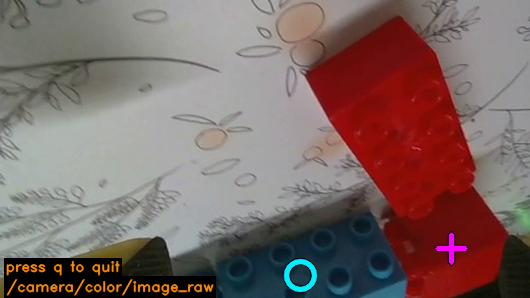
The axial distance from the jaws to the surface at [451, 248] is 6 cm.
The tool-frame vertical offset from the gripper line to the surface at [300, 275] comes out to 6 cm down.
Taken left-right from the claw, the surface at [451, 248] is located 5 cm to the right.
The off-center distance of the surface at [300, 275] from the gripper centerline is 1 cm to the left.
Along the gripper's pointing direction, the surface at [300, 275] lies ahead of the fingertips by 4 cm.
